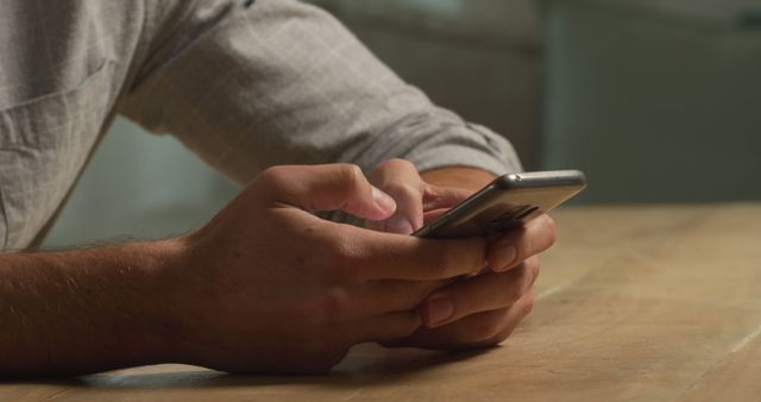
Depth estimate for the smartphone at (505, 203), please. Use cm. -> 106.4
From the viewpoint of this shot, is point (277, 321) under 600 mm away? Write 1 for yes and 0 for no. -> 0
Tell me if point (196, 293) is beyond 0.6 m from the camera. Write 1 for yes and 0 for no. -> 1
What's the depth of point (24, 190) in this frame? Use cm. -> 142.4
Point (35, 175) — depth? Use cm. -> 143.2
